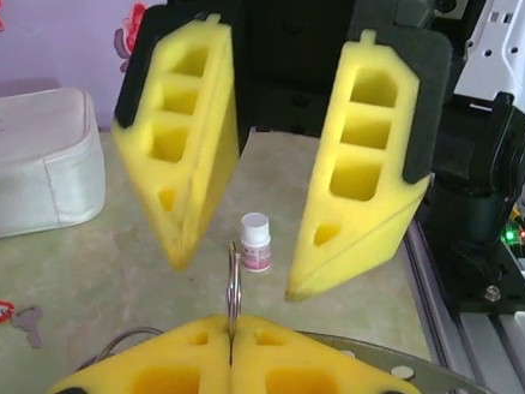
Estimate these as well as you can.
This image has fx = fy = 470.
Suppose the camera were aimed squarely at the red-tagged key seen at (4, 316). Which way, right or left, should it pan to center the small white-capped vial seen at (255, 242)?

Right

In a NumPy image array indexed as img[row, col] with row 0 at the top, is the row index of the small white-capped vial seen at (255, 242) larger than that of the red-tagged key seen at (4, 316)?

No

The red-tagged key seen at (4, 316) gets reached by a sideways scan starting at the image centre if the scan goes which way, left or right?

Left

